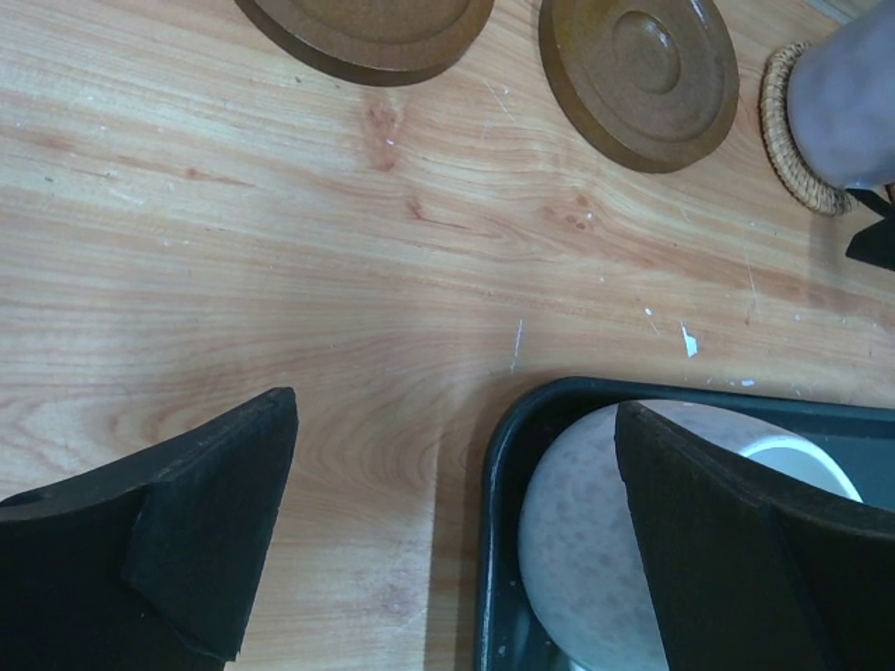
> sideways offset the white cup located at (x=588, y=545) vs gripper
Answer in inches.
Right: 1.5 inches.
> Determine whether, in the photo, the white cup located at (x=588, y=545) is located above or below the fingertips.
Below.
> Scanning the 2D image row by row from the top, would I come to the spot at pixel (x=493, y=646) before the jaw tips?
No.
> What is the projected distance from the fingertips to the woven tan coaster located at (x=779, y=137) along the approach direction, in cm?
19.0 centimeters.
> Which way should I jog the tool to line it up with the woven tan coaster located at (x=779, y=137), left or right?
Right.
